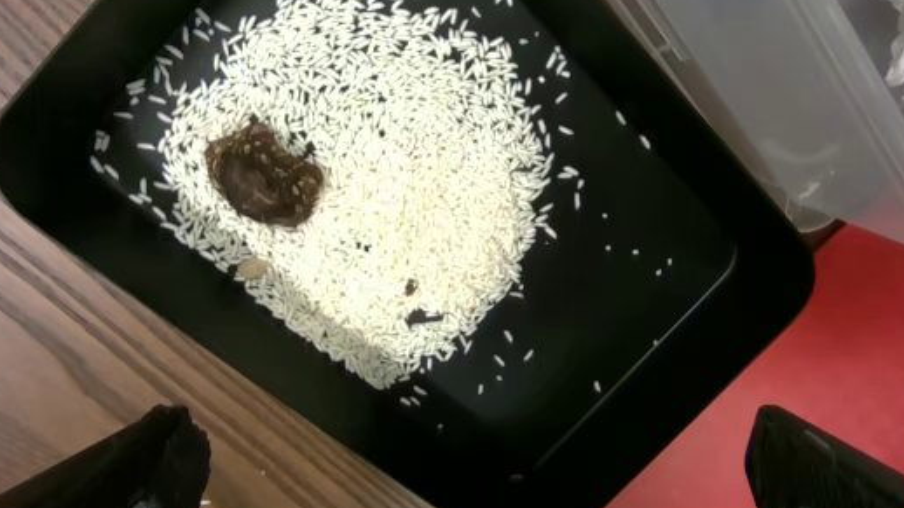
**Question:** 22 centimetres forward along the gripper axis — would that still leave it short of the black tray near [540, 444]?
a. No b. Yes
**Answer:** a

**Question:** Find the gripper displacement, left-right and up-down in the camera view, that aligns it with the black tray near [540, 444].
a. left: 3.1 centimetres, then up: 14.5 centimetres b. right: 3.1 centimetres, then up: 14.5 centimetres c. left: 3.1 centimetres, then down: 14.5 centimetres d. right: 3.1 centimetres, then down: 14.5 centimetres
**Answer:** d

